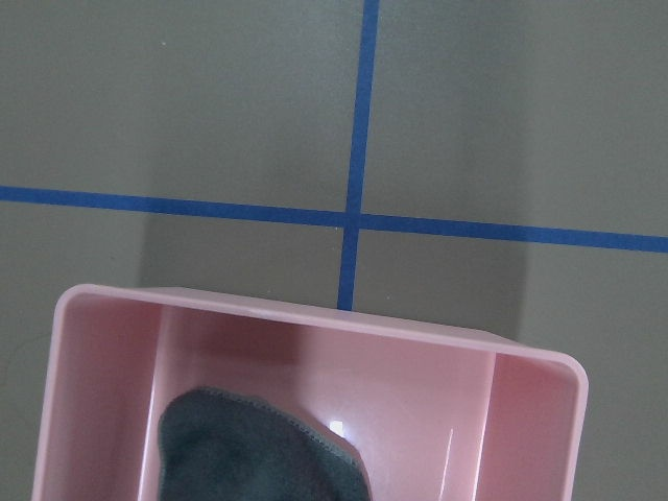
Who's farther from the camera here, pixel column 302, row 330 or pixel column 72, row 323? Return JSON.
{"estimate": "pixel column 302, row 330"}
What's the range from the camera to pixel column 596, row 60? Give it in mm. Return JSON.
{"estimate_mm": 312}
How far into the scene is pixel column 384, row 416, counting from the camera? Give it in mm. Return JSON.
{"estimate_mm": 317}
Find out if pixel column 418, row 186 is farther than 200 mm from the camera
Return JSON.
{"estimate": true}
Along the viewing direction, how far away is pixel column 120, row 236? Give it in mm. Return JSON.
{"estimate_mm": 330}
